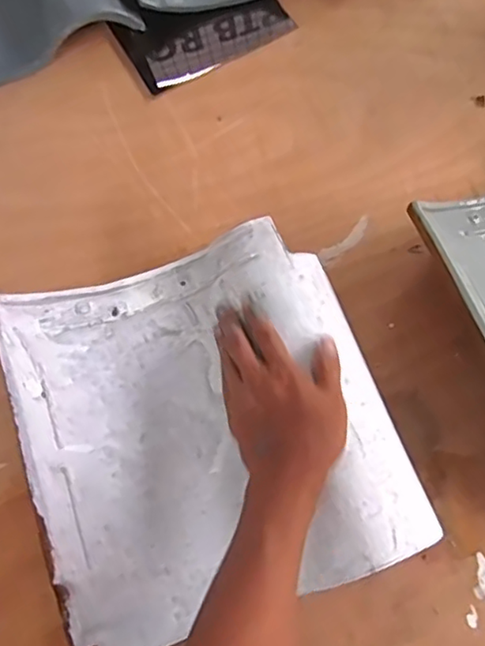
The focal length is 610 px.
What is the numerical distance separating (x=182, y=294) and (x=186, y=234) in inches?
3.26

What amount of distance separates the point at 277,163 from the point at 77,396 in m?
0.33

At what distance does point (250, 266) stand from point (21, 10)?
0.46 m

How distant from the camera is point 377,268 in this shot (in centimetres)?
61.7

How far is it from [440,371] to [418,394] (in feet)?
0.10

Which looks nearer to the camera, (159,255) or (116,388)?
(116,388)

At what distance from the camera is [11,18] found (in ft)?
2.36

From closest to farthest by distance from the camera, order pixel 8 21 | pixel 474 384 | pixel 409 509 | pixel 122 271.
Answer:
pixel 409 509, pixel 474 384, pixel 122 271, pixel 8 21

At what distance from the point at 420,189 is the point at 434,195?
0.02 m

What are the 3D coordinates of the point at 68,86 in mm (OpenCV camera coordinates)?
(-210, -286, 714)

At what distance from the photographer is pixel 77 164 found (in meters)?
0.69

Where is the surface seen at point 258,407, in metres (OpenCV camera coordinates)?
(0.014, 0.068, 0.503)

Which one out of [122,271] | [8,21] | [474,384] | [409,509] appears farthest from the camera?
[8,21]

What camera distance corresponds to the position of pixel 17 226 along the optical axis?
665mm

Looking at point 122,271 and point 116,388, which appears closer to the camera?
point 116,388

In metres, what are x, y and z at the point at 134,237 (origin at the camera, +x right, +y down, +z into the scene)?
(-0.117, -0.095, 0.661)

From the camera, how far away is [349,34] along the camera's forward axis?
0.70 meters

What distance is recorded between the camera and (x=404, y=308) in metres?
0.61

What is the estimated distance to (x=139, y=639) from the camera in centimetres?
50.7

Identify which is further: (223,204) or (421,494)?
(223,204)

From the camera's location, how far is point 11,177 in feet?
2.24

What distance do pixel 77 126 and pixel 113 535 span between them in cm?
44.9

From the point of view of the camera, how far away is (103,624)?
497 millimetres
